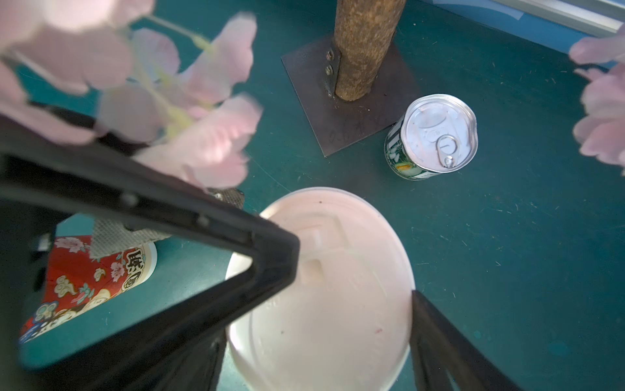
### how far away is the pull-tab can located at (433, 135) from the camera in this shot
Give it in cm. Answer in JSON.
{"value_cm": 21.7}

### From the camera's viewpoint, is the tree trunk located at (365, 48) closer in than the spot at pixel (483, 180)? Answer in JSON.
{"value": true}

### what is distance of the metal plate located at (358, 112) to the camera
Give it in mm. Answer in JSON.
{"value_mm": 284}

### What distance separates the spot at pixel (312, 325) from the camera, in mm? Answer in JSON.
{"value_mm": 88}

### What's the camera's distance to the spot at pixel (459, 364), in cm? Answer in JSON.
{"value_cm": 6.4}

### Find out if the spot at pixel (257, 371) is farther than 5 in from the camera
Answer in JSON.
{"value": false}

